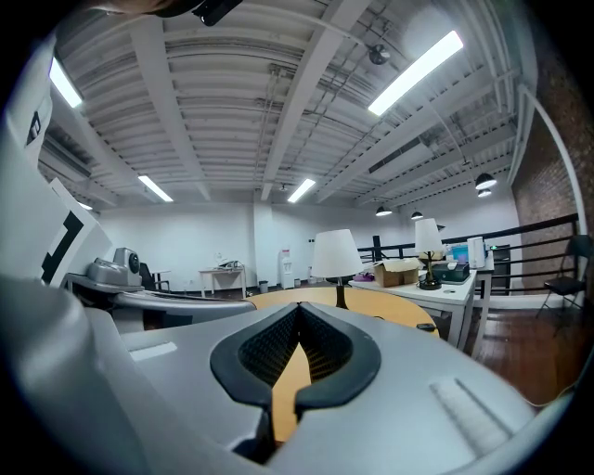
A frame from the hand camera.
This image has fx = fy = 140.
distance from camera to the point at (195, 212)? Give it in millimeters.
3411
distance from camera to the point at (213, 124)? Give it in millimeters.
1619
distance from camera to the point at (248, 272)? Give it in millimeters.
3775
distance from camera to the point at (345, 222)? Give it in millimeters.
5126
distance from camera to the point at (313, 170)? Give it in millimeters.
3250
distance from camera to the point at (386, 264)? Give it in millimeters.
762
